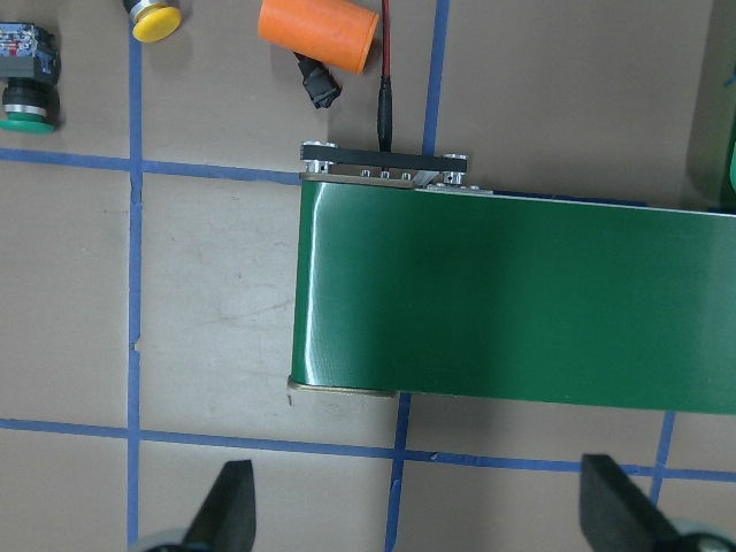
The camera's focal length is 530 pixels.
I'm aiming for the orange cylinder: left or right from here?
The orange cylinder lies to the gripper's left.
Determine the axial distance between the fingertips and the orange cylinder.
The approach depth from the fingertips to the orange cylinder is about 9.6 inches.
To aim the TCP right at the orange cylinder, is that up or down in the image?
In the wrist camera frame, the gripper points at the orange cylinder by going up.
